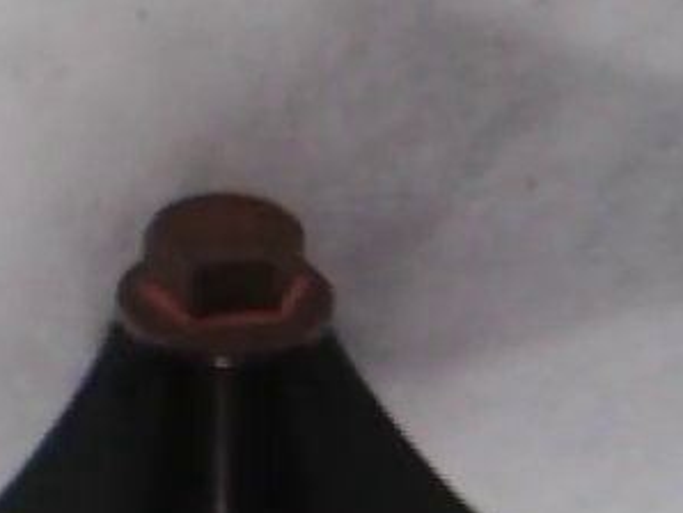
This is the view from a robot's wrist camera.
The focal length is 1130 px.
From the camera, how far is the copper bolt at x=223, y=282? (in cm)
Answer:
10.5 centimetres
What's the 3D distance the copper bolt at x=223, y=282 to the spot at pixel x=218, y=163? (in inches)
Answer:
0.7 inches
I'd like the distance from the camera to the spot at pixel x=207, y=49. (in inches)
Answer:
4.4 inches
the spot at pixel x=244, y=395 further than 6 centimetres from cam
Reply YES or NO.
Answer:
YES
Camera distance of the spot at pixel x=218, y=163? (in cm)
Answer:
11.7 centimetres
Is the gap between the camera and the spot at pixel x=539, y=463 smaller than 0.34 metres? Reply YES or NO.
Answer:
YES
